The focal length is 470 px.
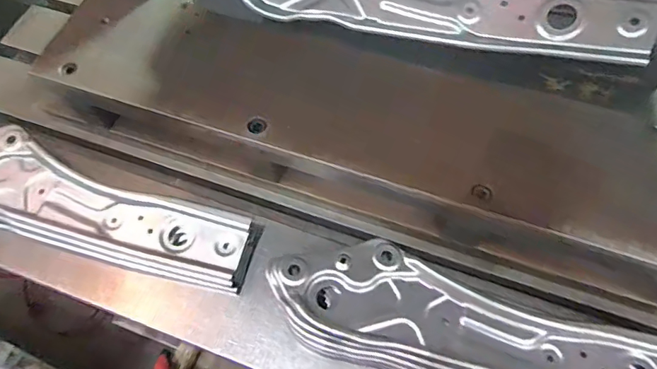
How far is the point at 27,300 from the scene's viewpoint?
4.987 ft

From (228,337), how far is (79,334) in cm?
110.6

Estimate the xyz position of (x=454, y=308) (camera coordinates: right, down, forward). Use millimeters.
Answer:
(127, 124, 489)

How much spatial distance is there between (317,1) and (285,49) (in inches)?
4.44

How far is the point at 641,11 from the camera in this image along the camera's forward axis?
41.3 centimetres

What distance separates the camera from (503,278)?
594mm

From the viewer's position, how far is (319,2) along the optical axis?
0.511 m

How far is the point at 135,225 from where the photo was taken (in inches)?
22.69

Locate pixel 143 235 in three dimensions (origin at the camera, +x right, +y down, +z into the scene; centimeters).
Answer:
(-22.3, 6.0, 57.3)

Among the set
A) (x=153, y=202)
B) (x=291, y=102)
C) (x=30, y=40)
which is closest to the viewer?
(x=153, y=202)

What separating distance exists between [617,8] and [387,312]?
0.356 meters

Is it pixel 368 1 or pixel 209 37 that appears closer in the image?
pixel 368 1

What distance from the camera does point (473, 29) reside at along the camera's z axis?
471 millimetres

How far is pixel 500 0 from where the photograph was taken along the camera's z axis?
44.9 centimetres

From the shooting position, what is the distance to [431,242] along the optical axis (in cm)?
60.8

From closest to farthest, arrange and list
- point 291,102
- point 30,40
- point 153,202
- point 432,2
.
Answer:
1. point 432,2
2. point 153,202
3. point 291,102
4. point 30,40

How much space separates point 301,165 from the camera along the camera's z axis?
1.870 ft

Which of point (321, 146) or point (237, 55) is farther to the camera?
point (321, 146)

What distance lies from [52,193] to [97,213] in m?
0.068

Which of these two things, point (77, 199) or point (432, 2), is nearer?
point (432, 2)

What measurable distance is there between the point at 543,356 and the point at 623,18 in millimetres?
325

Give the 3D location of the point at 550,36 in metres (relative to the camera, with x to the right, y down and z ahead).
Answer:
(0.212, -0.142, 0.448)

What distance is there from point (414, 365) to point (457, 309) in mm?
71
